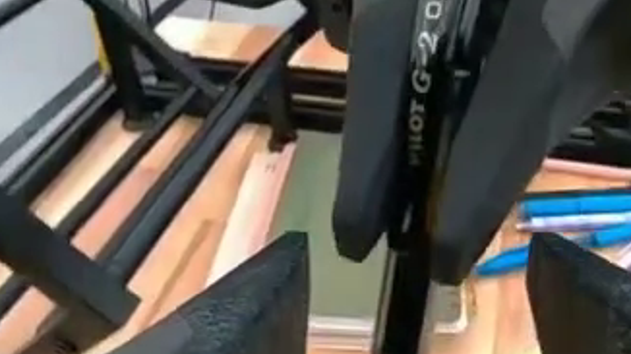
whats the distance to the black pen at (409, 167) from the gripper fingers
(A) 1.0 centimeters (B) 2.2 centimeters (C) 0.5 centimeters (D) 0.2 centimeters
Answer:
B
